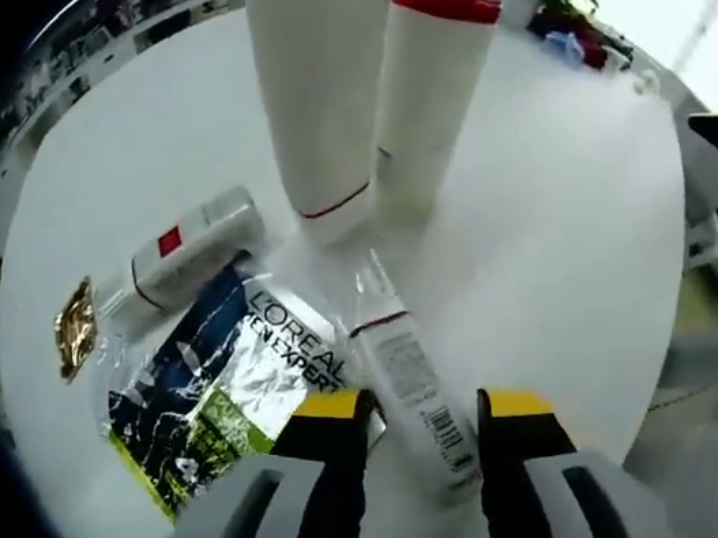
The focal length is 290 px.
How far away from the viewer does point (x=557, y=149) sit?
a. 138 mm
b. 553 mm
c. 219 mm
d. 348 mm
c
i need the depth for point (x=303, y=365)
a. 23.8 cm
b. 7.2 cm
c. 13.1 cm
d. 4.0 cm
c
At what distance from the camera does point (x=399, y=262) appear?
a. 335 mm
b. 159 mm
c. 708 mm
b
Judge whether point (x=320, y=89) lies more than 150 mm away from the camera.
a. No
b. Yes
a
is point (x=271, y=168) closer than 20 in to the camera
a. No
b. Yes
b
